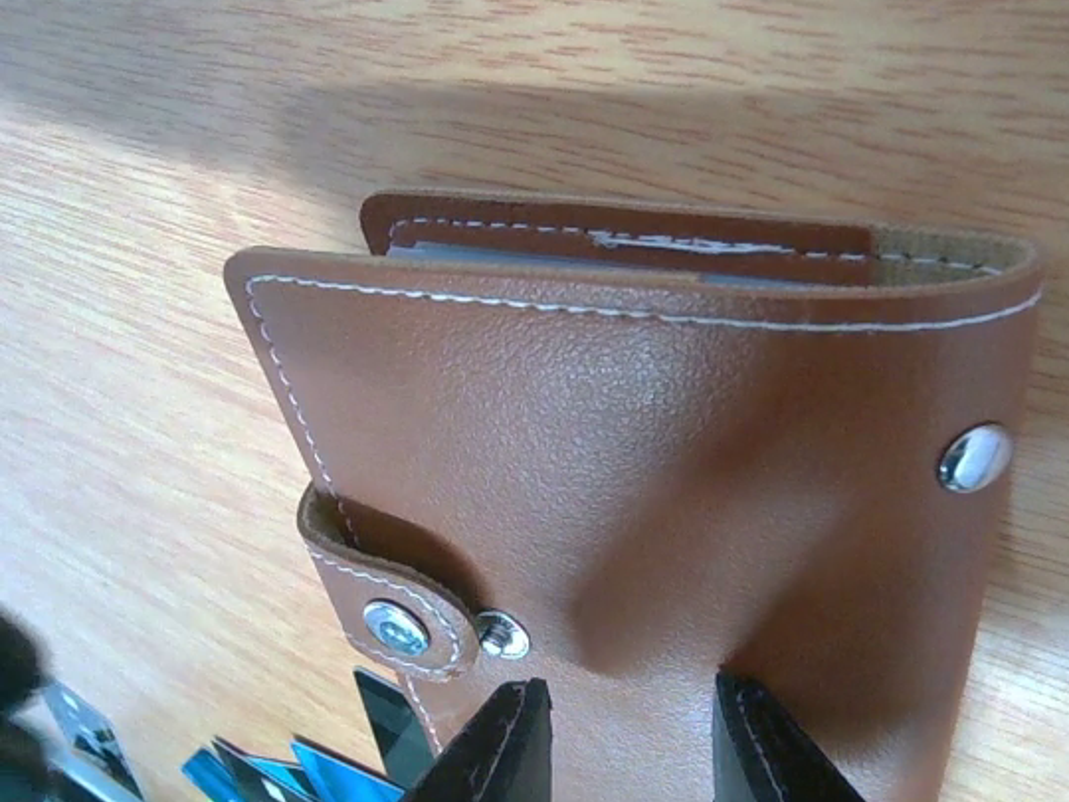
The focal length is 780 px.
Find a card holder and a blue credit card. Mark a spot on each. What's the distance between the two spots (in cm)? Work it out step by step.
Card holder: at (693, 440), depth ≈ 7.2 cm
Blue credit card: at (204, 771), depth ≈ 28.5 cm
Difference across the image ≈ 20.3 cm
Depth difference = 28.5 - 7.2 = 21.3 cm
Total distance = √(difference across the image² + depth difference²) = √(20.3² + 21.3²) = 29.4 cm
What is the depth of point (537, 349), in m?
0.07
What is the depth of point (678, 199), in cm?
7.5
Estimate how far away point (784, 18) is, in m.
0.06
